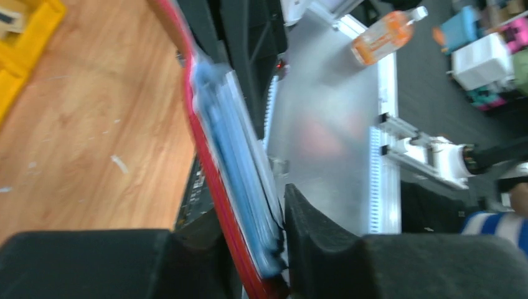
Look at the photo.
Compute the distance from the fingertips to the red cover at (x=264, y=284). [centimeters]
7.3 centimetres
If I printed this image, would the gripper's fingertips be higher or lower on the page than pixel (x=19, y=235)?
higher
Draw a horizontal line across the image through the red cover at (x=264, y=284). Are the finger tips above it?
yes
